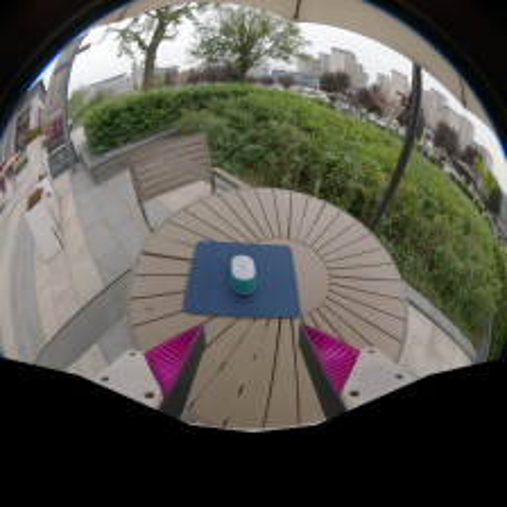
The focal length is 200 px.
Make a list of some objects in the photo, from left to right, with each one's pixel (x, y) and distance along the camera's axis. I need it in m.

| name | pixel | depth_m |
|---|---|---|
| wooden slatted chair | [161, 166] | 0.879 |
| blue mouse pad | [207, 290] | 0.427 |
| white and teal mouse | [243, 270] | 0.426 |

